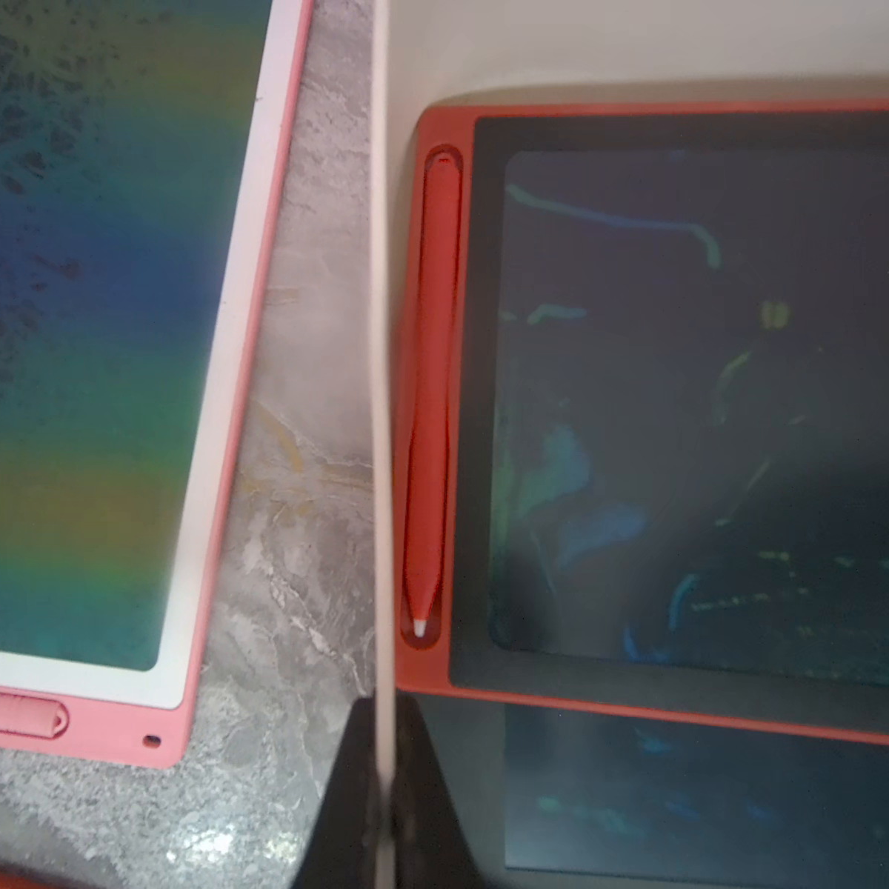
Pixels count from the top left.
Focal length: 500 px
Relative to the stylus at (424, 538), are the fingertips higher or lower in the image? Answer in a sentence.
In the image, the fingertips appear lower than the stylus at (424, 538).
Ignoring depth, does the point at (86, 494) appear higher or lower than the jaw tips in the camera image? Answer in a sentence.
In the camera image, the point at (86, 494) appears higher than the jaw tips.
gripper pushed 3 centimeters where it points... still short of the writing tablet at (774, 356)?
yes
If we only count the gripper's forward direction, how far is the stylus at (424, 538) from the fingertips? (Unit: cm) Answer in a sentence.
The stylus at (424, 538) lies ahead of the gripper tips, along the gripper axis, by 4.5 centimeters.
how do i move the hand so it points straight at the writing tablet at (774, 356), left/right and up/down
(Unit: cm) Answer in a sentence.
The planar move that aligns the end effector with the writing tablet at (774, 356) is 10.2 centimeters to the right and 4.7 centimeters up.
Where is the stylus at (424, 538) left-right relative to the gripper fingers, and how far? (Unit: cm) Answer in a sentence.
The horizontal offset in the image from the tool tip to the stylus at (424, 538) is 1.0 centimeters to the right.
